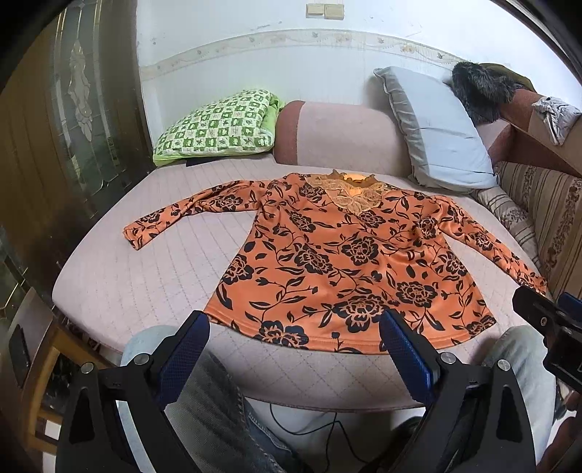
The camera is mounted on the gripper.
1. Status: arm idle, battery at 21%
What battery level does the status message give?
The battery level is 21%.
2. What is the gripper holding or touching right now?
The gripper doesn't appear to be holding or touching anything.
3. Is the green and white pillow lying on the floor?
No, it's on the bed.
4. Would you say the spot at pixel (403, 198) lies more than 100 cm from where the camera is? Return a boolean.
false
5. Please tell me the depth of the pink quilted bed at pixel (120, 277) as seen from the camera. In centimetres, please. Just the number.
42.7
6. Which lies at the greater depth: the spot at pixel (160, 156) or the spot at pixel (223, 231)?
spot at pixel (160, 156)
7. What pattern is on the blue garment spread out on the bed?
It's orange, with dark flowers.
